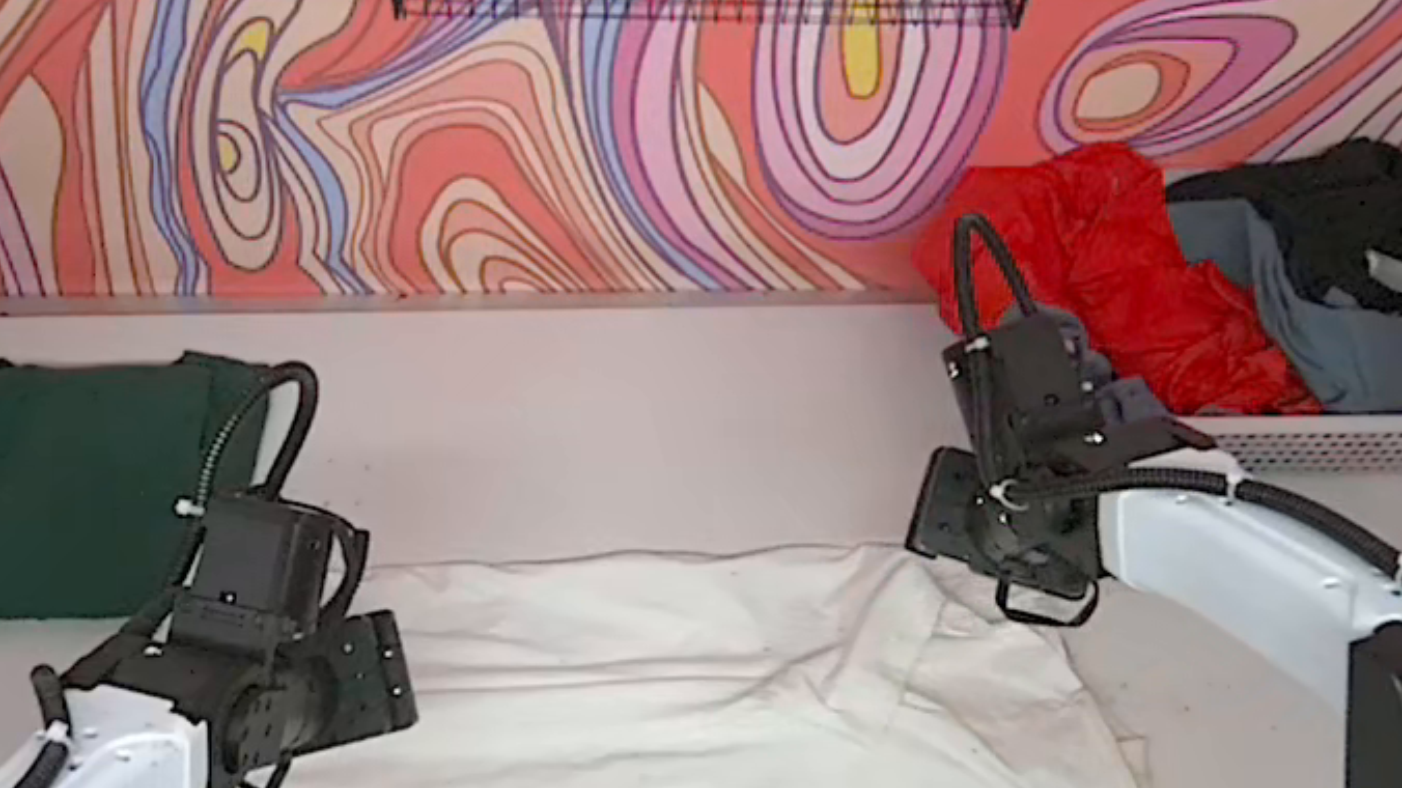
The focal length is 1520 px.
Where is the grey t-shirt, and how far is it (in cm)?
(1347, 355), 107.6 cm
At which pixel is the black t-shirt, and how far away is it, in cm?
(1369, 229), 113.5 cm
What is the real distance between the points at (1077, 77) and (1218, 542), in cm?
60.1
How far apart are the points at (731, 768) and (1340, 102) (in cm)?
70.2
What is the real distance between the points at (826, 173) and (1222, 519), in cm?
61.4
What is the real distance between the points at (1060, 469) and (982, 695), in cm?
30.3
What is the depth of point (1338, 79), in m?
1.145
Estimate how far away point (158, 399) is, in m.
1.143
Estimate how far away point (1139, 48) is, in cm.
112.2
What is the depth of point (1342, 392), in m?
1.076
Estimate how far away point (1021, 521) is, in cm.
74.7
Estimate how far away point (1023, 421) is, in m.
0.789
